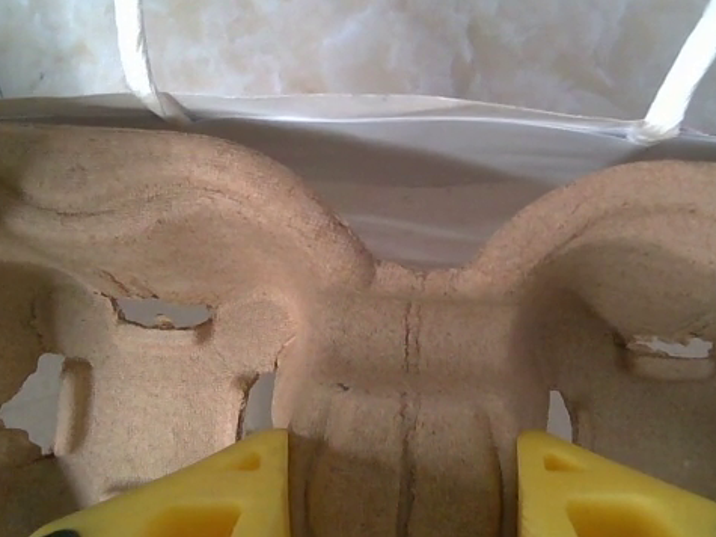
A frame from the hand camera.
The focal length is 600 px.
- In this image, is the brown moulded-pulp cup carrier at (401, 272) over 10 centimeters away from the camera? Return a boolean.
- false
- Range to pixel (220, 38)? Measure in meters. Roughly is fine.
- 0.39 meters
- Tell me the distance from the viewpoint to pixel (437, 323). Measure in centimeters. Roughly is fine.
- 9 centimeters
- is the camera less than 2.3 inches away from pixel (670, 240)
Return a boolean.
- false
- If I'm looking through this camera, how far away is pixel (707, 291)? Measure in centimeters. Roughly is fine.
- 9 centimeters
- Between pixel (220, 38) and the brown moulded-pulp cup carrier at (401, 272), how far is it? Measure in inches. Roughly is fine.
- 14 inches
